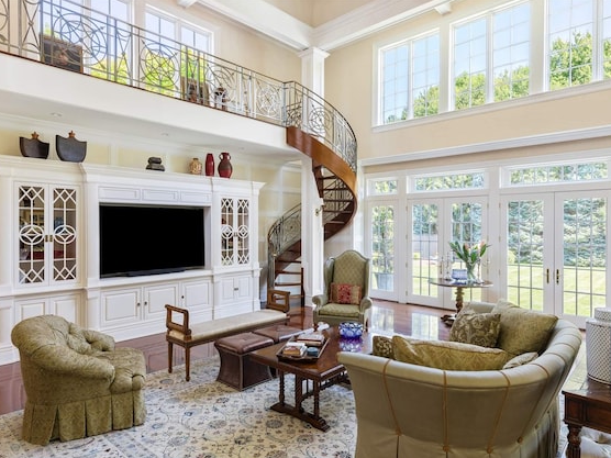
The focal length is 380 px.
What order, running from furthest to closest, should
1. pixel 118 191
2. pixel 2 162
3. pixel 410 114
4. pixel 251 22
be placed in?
pixel 410 114
pixel 251 22
pixel 118 191
pixel 2 162

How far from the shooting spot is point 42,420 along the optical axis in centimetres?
284

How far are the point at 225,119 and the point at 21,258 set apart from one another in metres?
3.29

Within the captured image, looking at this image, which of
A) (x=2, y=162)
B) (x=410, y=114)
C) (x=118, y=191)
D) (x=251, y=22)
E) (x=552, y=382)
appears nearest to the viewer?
(x=552, y=382)

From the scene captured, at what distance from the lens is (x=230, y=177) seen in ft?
23.3

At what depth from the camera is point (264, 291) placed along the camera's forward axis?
27.5 feet

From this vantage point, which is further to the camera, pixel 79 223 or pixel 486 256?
pixel 486 256

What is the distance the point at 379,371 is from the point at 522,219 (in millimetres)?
5872

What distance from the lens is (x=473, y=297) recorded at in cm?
732

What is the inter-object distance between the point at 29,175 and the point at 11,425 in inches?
116

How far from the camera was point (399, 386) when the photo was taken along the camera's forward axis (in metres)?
1.94

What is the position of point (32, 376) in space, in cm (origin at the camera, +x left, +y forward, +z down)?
(199, 281, 107)

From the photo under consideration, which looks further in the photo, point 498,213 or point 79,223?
point 498,213

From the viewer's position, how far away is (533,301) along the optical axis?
6.58m

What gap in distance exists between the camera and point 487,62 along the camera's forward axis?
715cm

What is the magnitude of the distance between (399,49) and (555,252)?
5.23m

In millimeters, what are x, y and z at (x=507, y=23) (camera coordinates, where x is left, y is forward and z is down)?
(-3649, 6933, -3715)

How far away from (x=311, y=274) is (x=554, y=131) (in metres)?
4.85

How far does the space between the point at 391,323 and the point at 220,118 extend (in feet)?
14.3

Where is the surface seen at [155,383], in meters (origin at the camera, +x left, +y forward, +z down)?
(1.54, 3.95, 1.59)

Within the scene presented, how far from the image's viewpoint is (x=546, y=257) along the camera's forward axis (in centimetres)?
641

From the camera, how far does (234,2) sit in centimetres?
654
